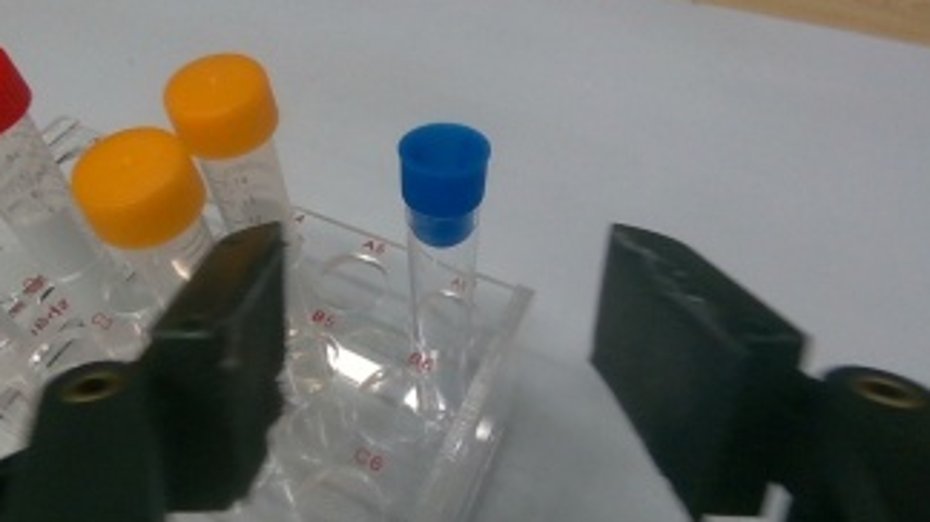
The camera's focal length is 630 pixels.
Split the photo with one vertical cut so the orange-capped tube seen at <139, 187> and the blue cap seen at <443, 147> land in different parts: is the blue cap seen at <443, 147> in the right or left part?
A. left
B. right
B.

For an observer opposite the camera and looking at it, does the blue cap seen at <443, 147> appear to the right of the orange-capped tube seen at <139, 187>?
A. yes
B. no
B.

